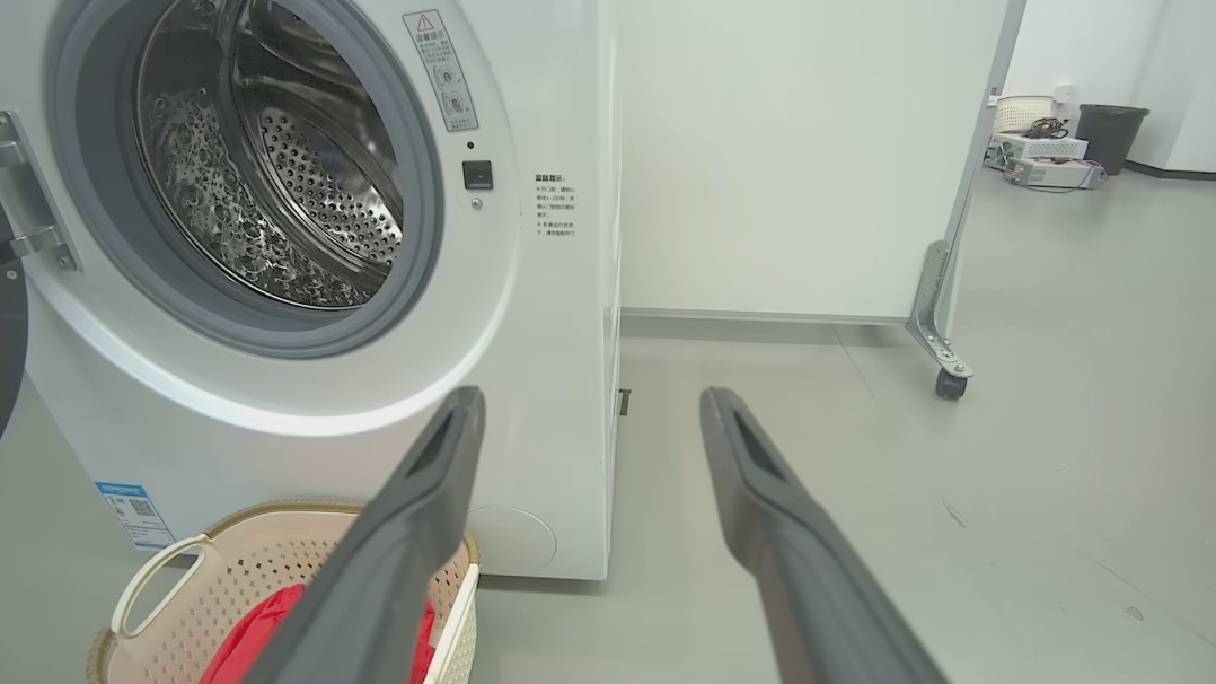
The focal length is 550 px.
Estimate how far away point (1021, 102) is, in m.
2.77
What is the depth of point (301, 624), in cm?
6.3
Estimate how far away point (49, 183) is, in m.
0.47
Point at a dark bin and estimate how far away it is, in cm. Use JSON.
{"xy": [1107, 133], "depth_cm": 249.4}
